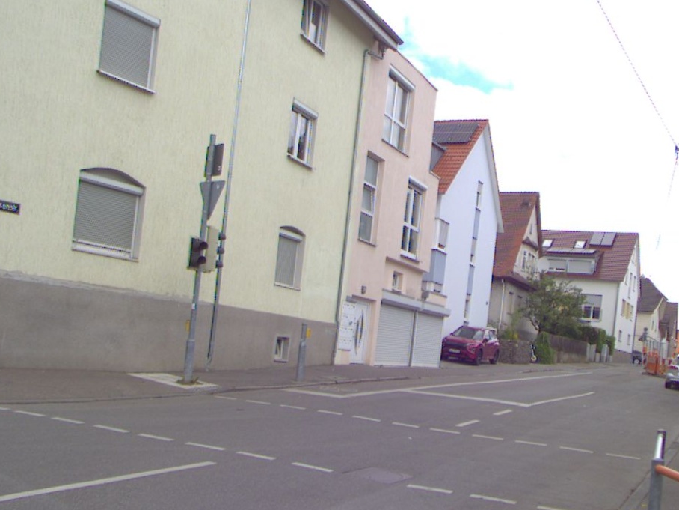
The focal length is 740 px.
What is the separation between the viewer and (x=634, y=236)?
69.4 m

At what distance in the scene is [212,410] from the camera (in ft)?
38.6

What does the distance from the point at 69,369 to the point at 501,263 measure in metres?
38.6

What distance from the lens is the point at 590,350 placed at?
55055mm

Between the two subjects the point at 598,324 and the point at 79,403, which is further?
the point at 598,324

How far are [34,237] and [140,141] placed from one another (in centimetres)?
285

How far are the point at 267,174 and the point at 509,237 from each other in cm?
3521

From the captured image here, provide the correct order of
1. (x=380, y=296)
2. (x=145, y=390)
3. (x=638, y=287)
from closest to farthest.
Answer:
(x=145, y=390)
(x=380, y=296)
(x=638, y=287)

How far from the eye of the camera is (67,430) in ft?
29.4

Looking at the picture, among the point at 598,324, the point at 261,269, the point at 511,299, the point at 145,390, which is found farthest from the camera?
the point at 598,324

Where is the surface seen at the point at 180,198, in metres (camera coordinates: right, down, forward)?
(-3.26, -1.10, 15.93)

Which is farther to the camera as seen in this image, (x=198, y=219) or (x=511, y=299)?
(x=511, y=299)

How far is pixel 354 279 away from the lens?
22.4 meters

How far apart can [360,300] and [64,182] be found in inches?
434

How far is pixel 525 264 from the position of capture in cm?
5129

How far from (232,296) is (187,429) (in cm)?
761

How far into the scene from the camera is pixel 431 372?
25249mm

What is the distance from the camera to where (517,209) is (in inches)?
2069

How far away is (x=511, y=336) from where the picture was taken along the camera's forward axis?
43113 mm

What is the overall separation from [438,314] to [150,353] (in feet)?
49.1

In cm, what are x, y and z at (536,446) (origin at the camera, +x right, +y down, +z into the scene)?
(301, 279, 1081)

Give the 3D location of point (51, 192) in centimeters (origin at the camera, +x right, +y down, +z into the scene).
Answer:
(-510, -102, 1392)

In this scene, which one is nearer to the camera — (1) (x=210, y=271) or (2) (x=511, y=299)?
(1) (x=210, y=271)
